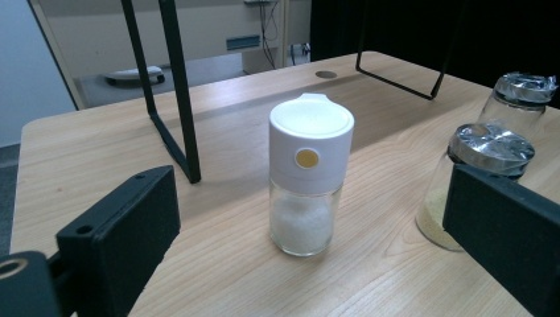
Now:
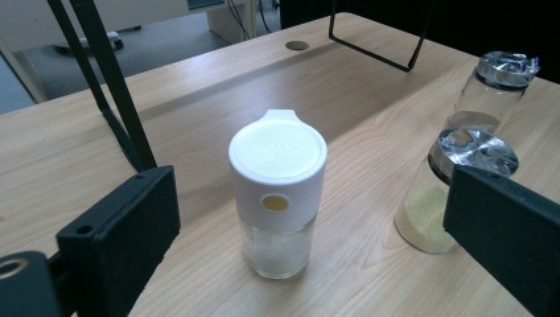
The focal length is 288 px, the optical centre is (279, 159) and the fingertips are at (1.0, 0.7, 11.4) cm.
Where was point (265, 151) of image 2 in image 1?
[301, 116]
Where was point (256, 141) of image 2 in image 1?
[294, 111]
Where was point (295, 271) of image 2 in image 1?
[317, 250]
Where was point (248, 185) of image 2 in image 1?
[285, 140]
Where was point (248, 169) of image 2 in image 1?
[286, 127]
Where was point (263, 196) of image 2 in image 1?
[297, 150]
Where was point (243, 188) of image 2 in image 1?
[280, 144]
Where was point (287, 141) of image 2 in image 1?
[320, 112]
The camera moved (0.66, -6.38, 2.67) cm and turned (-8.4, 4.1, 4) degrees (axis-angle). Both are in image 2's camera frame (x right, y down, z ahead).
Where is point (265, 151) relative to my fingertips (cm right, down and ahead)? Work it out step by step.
Match in image 1: (301, 116)
Lens distortion: small
Corrected for the turn = (301, 116) rotated by (8.4, -4.1, -4) degrees = (276, 71)
Disparity in y = 71 - 151 = -80 px
Pixels from centre = 71 - 159 = -88 px
Depth = (focal length × move down - pixels from centre × move ahead) / disparity = (288 × (-6.38) - (-88) × 2.67) / (-80) = (-1837.44 - (-234.96)) / (-80) = -1602.48 / (-80) = 20.0 cm
Right of the camera = (x - centre x) × depth / focal length = (265 - 279) × 20.0 / 288 = -1.0 cm
Down from the camera = (y - centre y) × depth / focal length = (151 - 159) × 20.0 / 288 = -0.6 cm
From the fingertips = (right, down, depth) - fingertips = (-1.0, -0.6, 20.0) - (1.0, 0.7, 11.4) = (-2.0, -1.3, 8.6) cm
If I closed now, would that point be between the fingertips? no
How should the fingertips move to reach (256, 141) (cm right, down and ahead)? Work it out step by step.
Match in image 1: (294, 111)
Lens distortion: small
Corrected for the turn = (294, 111) rotated by (8.4, -4.1, -4) degrees = (269, 66)
Disparity in y = 66 - 141 = -75 px
Pixels from centre = 66 - 159 = -93 px
Depth = (focal length × move down - pixels from centre × move ahead) / disparity = (288 × (-6.38) - (-93) × 2.67) / (-75) = (-1837.44 - (-248.31)) / (-75) = -1589.13 / (-75) = 21.2 cm
Right of the camera = (x - centre x) × depth / focal length = (256 - 279) × 21.2 / 288 = -1.7 cm
Down from the camera = (y - centre y) × depth / focal length = (141 - 159) × 21.2 / 288 = -1.3 cm
From the fingertips = (right, down, depth) - fingertips = (-1.7, -1.3, 21.2) - (1.0, 0.7, 11.4) = (-2.7, -2.0, 9.8) cm
If I closed now, would that point be between the fingertips? no
